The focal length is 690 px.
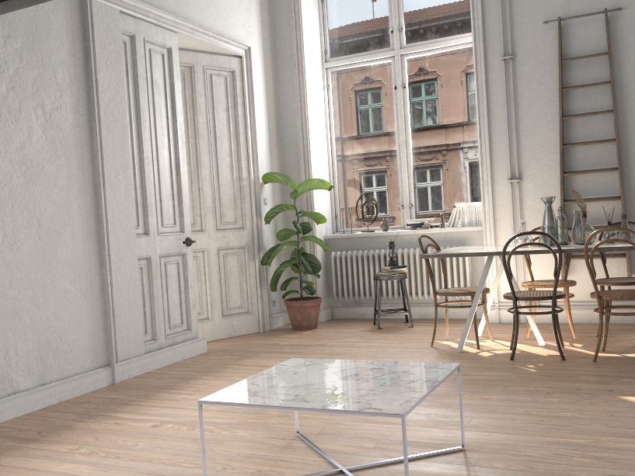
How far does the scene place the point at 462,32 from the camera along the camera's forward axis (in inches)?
287

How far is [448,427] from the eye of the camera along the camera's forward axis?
11.4 feet

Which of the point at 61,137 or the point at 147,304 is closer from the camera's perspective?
the point at 61,137

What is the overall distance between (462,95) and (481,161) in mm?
948

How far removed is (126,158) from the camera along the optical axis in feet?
17.3

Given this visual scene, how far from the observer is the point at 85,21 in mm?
4903

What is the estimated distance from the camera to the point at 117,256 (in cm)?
511

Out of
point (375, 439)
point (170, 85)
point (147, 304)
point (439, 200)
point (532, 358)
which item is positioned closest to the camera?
point (375, 439)

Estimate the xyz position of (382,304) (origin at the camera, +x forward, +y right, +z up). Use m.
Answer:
(7.49, 0.70, -0.72)

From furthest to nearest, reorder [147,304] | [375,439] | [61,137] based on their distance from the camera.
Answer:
[147,304] > [61,137] > [375,439]

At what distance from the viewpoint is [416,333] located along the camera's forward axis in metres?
6.40

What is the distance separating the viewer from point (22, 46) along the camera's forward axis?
14.4 ft

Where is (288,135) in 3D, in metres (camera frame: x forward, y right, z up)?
(7.60, -0.32, 1.13)

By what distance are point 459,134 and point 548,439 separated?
4610 mm

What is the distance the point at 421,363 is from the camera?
3.18m

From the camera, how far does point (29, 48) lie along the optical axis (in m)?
4.44

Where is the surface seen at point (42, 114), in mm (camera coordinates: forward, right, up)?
(4510, -1825, 820)

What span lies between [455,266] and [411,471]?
14.1 feet

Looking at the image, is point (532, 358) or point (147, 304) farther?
point (147, 304)

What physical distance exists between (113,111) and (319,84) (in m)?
3.19

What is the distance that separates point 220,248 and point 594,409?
157 inches

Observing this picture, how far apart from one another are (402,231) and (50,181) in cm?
389

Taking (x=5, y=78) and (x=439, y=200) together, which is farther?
(x=439, y=200)
